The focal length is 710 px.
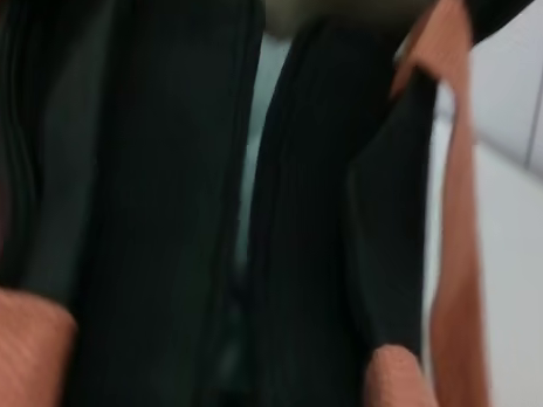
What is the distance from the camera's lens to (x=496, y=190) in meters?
0.713

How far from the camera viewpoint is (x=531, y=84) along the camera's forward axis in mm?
682

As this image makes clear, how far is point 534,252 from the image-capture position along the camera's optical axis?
24.70 inches

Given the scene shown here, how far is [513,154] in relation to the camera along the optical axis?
0.751 meters

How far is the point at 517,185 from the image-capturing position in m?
0.720

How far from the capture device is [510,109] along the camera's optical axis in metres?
0.723

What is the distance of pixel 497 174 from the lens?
2.418ft

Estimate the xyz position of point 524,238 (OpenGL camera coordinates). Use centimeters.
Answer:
(23.0, -3.2, -64.6)

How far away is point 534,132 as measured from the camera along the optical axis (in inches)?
27.82

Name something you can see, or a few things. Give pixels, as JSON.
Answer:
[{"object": "zipper", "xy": [248, 230]}]
